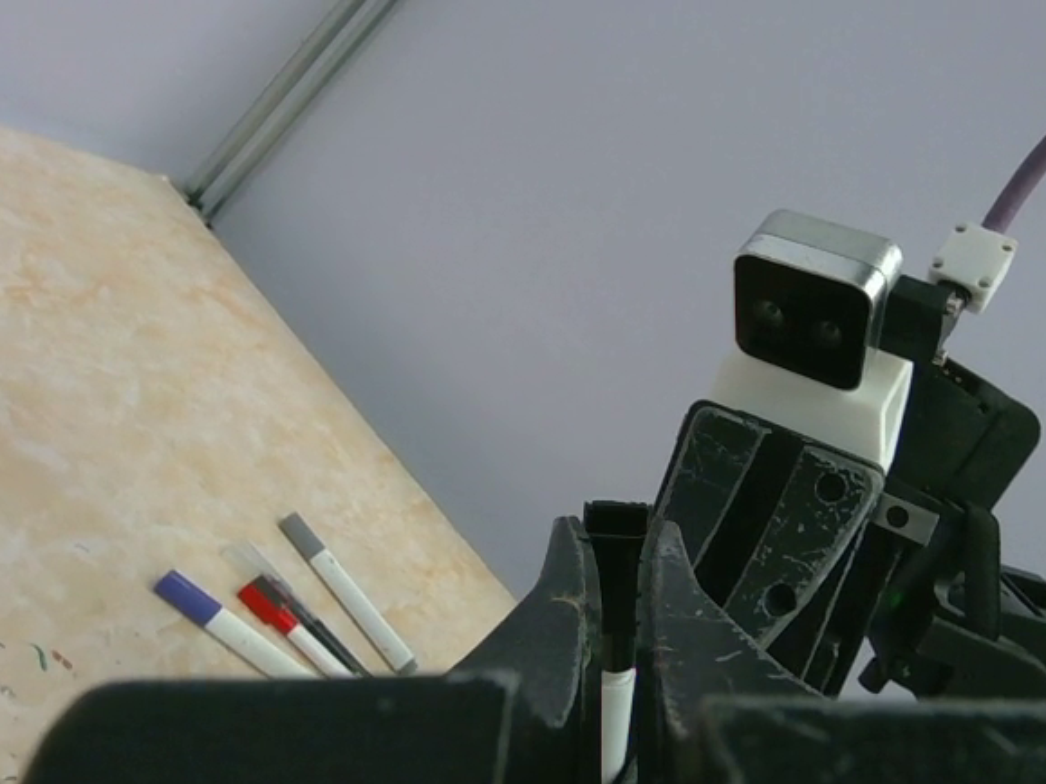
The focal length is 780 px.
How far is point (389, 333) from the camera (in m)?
0.743
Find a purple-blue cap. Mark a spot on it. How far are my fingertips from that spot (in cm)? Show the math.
Where the fingertips would meet: pixel (623, 535), depth ≈ 14.9 cm
Purple-blue cap: pixel (177, 591), depth ≈ 37.4 cm
Ahead = object depth - fingertip depth = 37.4 - 14.9 = 22.5 cm
Right of the fingertips ≈ -21.5 cm
Down from the fingertips ≈ 5.7 cm
Total distance = √(ahead² + right² + down²) = √(22.5² + (-21.5)² + 5.7²) = 31.6 cm
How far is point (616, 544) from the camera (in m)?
0.128
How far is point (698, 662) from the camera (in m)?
0.080
